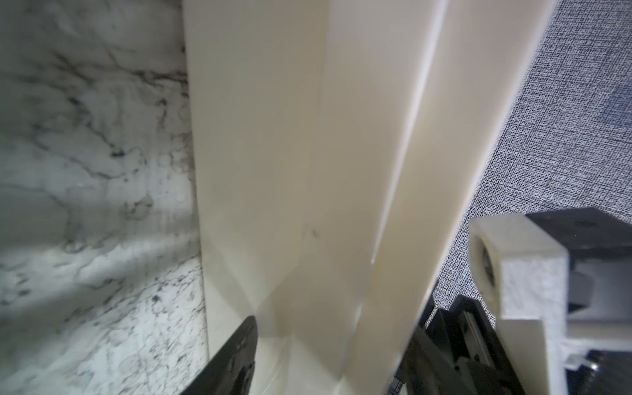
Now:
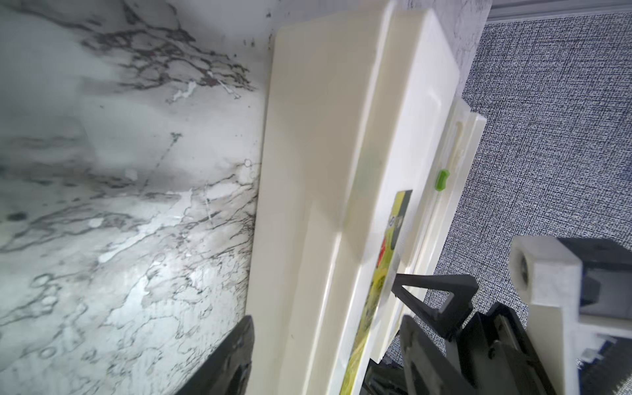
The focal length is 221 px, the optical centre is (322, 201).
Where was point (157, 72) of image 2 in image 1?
out of view
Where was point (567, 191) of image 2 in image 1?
[547, 136]
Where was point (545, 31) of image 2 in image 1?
out of view
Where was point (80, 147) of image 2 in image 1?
out of view
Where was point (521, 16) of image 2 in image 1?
out of view
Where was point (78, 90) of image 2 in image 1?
out of view
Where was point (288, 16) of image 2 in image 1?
out of view
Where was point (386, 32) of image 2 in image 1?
out of view
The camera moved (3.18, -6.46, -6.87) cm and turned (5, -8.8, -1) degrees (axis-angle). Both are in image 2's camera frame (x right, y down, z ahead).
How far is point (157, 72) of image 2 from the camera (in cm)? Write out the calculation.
Match in image 1: out of view, so can't triangulate
Estimated depth ≈ 9.2 cm
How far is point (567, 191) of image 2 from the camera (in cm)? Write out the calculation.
Match in image 1: (547, 136)
Lens distortion: small
With the camera's turn undone = (547, 136) rotated by (-5, 8.8, 1) degrees = (624, 151)
Parallax in x = 624 - 567 = 57 px
Pixels from centre = 624 - 322 = 302 px
Depth = (focal length · move right - pixels from centre · move ahead) / parallax = (221 · 3.18 - 302 · (-6.87)) / 57 = (702.78 - (-2074.74)) / 57 = 2777.52 / 57 = 48.7 cm
